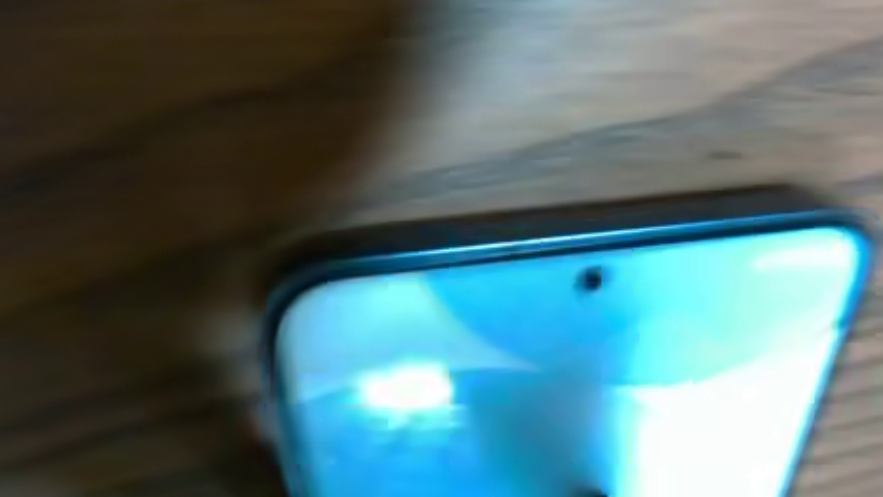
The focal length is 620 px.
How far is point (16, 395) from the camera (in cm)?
7.8
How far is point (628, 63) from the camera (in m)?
0.070
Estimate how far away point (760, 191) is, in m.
0.082
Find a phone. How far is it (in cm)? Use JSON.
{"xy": [528, 357], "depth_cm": 8.1}
